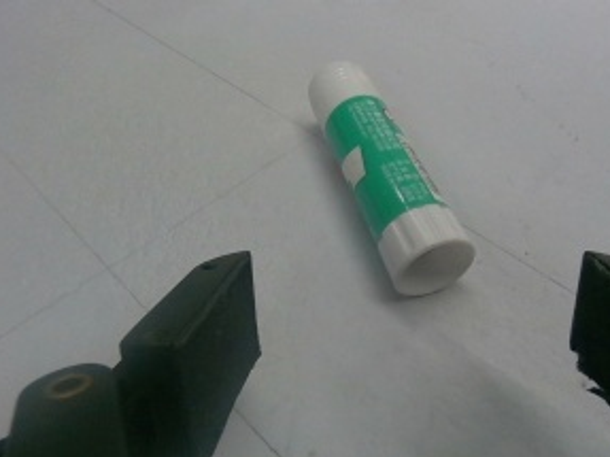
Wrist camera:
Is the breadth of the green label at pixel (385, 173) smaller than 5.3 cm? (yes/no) Yes
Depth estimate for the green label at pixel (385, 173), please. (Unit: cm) 14.2 cm
